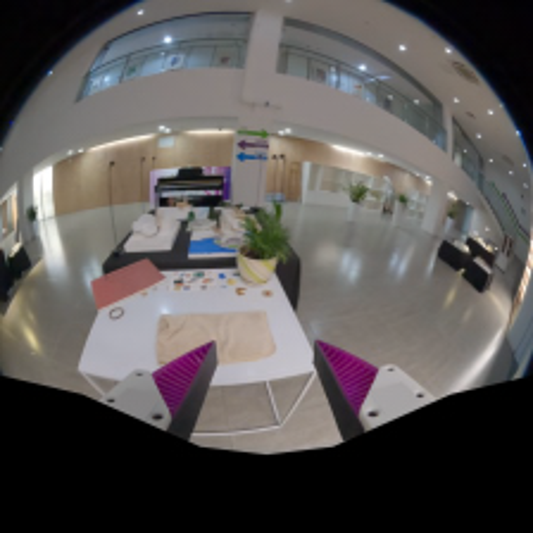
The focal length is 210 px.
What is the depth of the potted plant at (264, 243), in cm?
89.9
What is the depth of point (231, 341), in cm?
62.6
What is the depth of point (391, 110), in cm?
347.4
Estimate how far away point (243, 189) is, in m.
3.770
